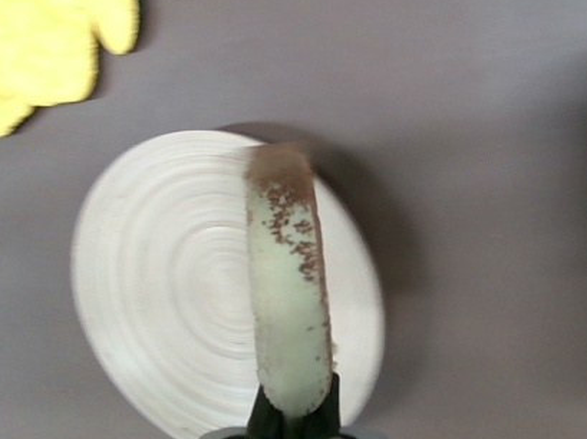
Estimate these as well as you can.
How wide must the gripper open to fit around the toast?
1.8 centimetres
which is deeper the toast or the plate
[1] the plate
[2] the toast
[1] the plate
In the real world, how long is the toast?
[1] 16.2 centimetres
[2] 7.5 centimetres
[2] 7.5 centimetres
